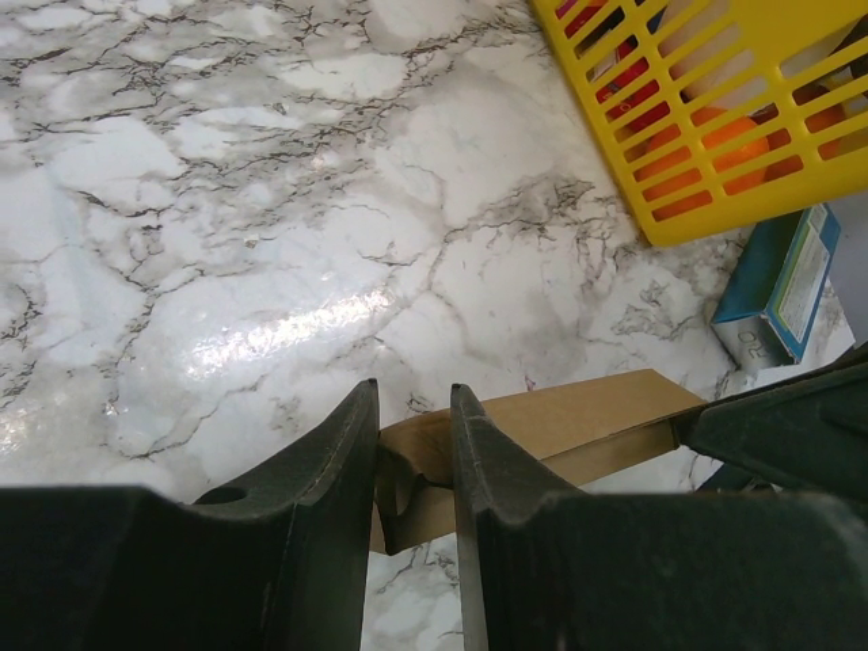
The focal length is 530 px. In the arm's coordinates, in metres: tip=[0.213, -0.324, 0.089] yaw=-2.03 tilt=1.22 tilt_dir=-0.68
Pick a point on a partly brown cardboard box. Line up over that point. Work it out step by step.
Partly brown cardboard box: at (594, 427)
Where the gripper would land: (318, 426)
Gap right in the picture ≈ 0.059 m
Gap up in the picture ≈ -0.005 m
Picture right, in the arm's axes = (cos(yaw), sin(yaw)) = (cos(-2.03), sin(-2.03)) = (-0.443, -0.896)
Picture up, in the arm's axes = (-sin(yaw), cos(yaw)) = (0.896, -0.443)
Move = gap right · picture right + gap up · picture up = 0.059 · (-0.443, -0.896) + (-0.005) · (0.896, -0.443) = (-0.031, -0.051) m
Goal = tip + move = (0.213, -0.324) + (-0.031, -0.051) = (0.182, -0.375) m
Length of the move = √((-0.031)² + (-0.051)²) = 0.060 m
Already lined up (within 0.02 m)? 0.060 ≥ 0.02, so no
